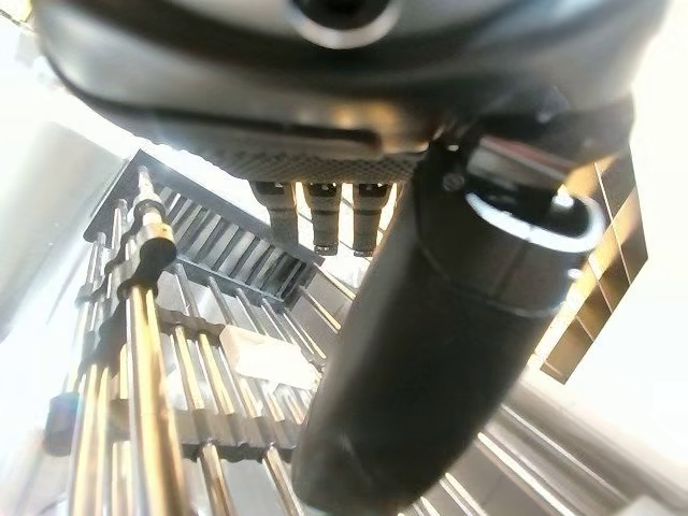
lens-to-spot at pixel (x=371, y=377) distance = 7 cm
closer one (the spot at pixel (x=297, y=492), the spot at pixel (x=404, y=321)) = the spot at pixel (x=404, y=321)
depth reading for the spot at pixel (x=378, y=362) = 6 cm
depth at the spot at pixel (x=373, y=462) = 7 cm
